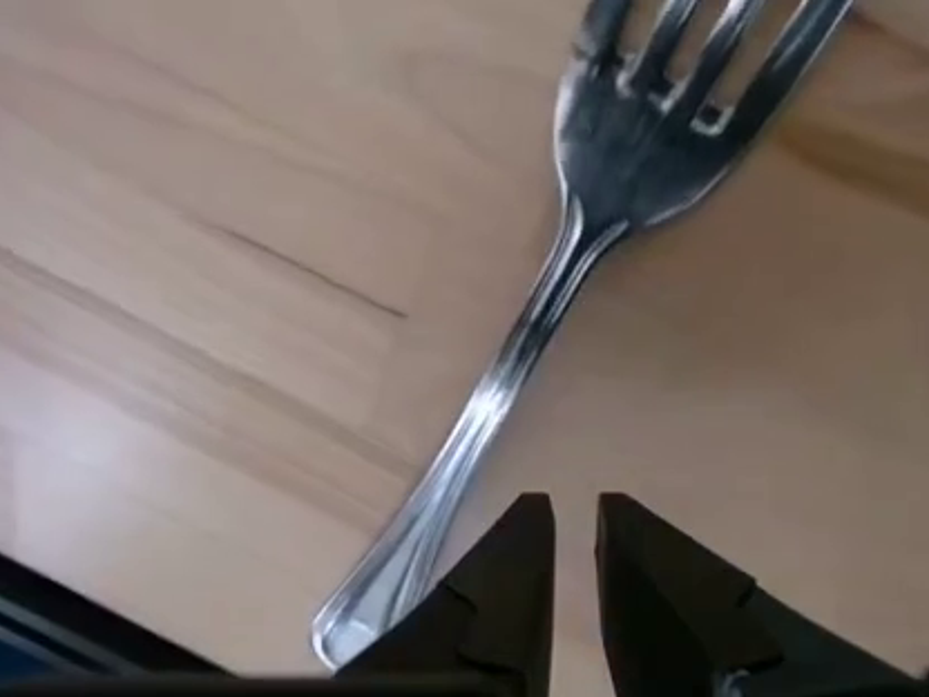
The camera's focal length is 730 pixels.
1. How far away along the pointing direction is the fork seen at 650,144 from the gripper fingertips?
0.8 centimetres
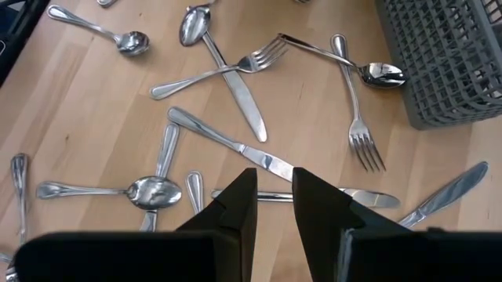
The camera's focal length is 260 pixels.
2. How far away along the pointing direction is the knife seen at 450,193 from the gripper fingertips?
16.1 centimetres
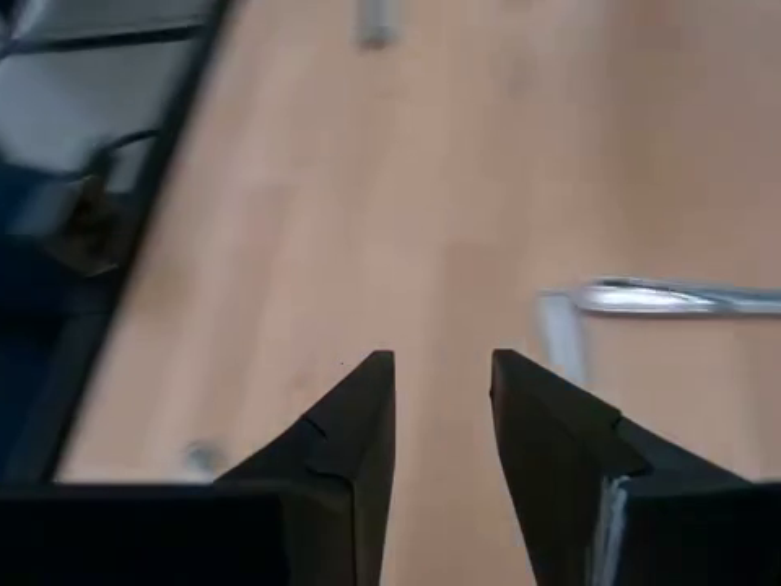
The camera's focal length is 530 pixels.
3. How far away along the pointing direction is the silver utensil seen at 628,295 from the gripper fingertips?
13.7 centimetres
